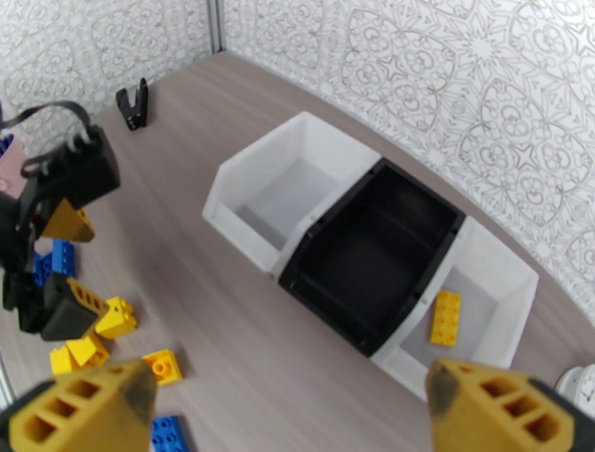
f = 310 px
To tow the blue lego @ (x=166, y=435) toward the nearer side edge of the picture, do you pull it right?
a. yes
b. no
b
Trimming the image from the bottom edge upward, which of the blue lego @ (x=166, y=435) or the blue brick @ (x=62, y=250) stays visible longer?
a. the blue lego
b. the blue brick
b
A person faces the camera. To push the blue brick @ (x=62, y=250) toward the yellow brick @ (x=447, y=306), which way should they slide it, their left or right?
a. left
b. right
a
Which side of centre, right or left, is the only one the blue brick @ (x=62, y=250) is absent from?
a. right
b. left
a
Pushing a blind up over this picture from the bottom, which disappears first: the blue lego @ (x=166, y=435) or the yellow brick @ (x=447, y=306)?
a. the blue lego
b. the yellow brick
a
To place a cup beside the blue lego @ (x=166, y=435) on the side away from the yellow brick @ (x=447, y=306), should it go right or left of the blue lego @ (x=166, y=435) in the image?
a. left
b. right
a
